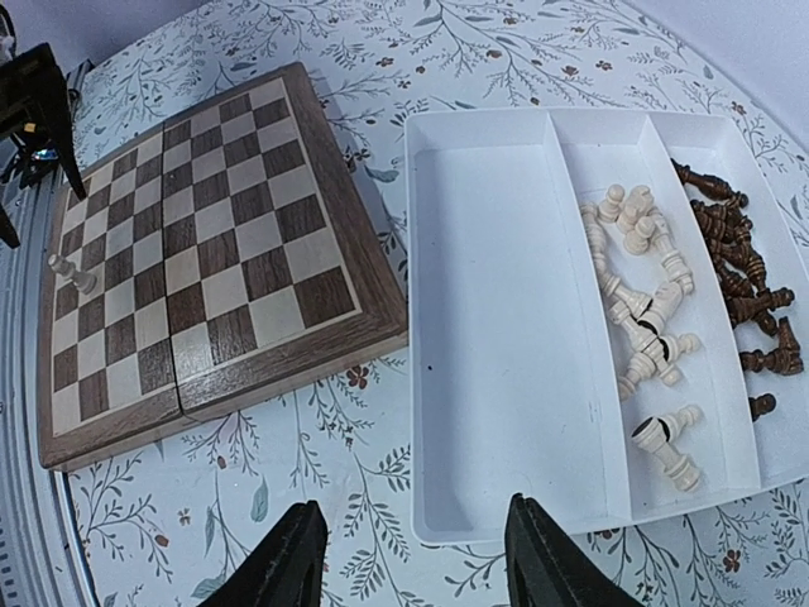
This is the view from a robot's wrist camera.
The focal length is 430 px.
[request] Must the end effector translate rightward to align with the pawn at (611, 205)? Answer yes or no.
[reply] Yes.
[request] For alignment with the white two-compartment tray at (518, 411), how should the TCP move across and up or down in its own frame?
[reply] Right 6.0 cm and down 6.3 cm.
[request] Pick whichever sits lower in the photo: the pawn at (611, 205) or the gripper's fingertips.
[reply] The gripper's fingertips.
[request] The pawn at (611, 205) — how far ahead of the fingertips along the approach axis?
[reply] 20.2 cm.
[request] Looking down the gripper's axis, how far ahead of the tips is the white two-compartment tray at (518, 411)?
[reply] 11.5 cm.
